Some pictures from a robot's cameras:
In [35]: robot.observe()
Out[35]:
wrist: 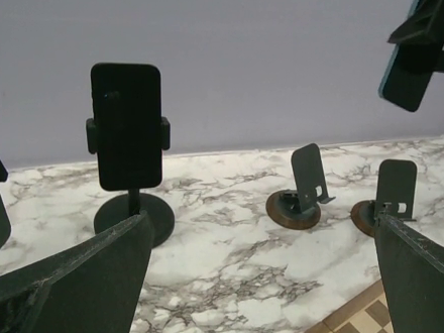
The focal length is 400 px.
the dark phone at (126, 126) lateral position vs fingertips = 162 millimeters to the left
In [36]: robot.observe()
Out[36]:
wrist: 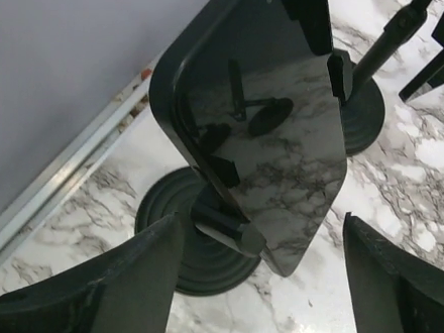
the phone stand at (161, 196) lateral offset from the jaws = 93 millimeters to the left
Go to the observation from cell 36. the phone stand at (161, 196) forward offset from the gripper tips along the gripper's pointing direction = 119 millimeters
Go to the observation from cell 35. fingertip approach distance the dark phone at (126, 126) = 240 millimeters
